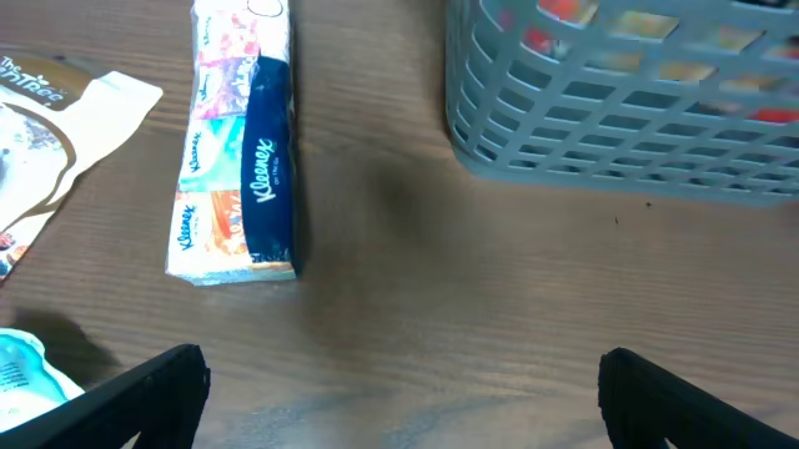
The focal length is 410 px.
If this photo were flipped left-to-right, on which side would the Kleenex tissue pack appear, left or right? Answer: right
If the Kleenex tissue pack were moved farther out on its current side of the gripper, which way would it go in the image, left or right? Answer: left
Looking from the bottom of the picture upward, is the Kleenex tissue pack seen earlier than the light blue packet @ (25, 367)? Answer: no
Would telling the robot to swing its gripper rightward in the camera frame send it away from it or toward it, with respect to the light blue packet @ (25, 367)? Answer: away from it
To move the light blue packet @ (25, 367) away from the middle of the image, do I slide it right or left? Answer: left
